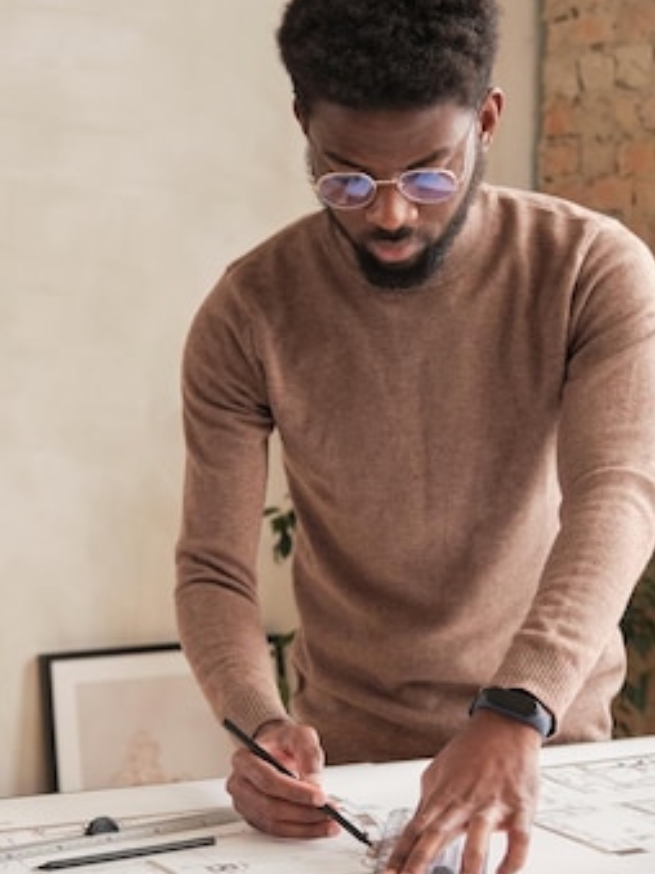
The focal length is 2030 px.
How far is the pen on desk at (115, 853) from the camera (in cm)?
197.2
